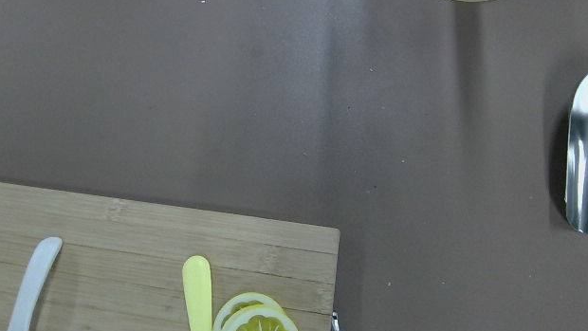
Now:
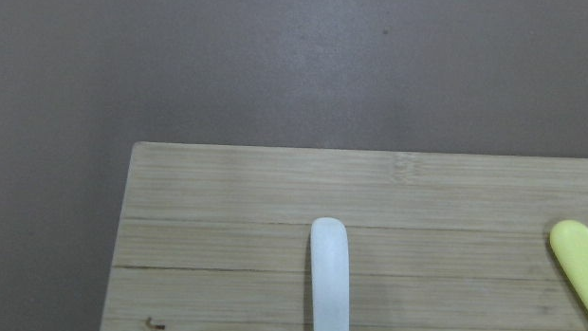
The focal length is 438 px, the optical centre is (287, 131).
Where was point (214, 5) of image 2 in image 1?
[42, 81]
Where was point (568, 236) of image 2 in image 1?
[190, 266]
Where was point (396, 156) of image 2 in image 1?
[112, 201]
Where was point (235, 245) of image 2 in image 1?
[2, 247]
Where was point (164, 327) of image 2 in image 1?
out of view
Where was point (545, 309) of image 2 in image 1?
[167, 308]
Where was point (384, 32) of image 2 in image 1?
[148, 108]
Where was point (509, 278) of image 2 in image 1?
[153, 286]
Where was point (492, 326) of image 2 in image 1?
[132, 313]
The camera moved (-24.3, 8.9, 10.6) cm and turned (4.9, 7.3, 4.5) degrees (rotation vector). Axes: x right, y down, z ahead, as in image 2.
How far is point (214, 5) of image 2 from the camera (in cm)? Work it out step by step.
Same point in image 1: (42, 81)
Lens distortion: small
With the camera's turn undone = (42, 81) rotated by (-4.9, -7.3, -4.5) degrees = (-38, 139)
Disparity in x = -38 − 214 = -252 px
Pixels from centre = -38 − 287 = -325 px
Depth = (focal length × move right − pixels from centre × move ahead) ÷ disparity = (438 × (-24.3) − (-325) × 10.6) ÷ (-252) = (-10643.4 − (-3445)) ÷ (-252) = -7198.4 ÷ (-252) = 28.6 cm
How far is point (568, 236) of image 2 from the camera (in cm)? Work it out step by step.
Same point in image 1: (190, 266)
Lens distortion: small
With the camera's turn undone = (190, 266) rotated by (-4.9, -7.3, -4.5) degrees = (139, 324)
Disparity in x = 139 − 568 = -429 px
Pixels from centre = 139 − 287 = -148 px
Depth = (focal length × move right − pixels from centre × move ahead) ÷ disparity = (438 × (-24.3) − (-148) × 10.6) ÷ (-429) = (-10643.4 − (-1568.8)) ÷ (-429) = -9074.6 ÷ (-429) = 21.2 cm
